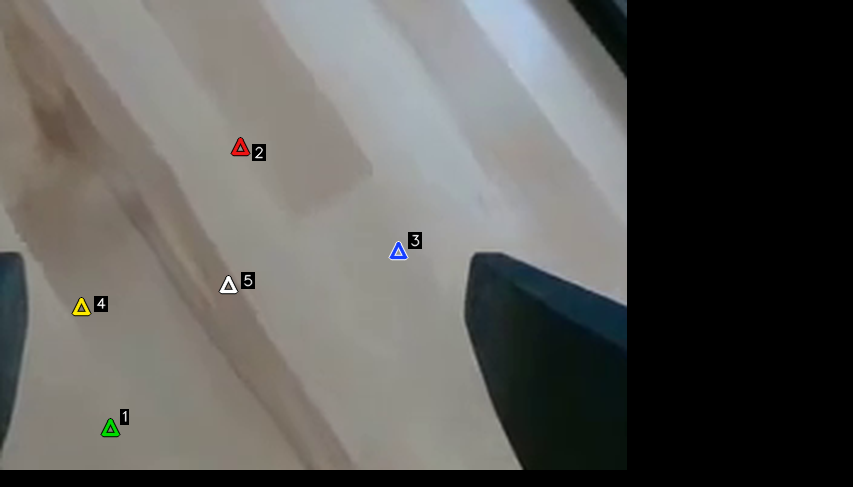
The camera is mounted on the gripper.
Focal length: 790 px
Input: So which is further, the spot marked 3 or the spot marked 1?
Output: the spot marked 3
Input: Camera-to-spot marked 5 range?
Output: around 289mm
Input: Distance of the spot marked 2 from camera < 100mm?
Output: no
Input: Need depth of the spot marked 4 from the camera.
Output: around 266mm
